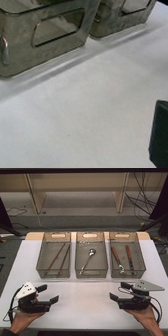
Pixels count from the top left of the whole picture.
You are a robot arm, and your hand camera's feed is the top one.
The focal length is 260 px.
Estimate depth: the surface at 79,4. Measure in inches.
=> About 11.6 in
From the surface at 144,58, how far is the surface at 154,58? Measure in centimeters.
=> About 1.6 cm
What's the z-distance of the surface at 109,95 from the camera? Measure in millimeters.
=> About 300 mm
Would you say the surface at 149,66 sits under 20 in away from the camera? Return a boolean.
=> True
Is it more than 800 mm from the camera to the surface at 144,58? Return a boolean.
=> False
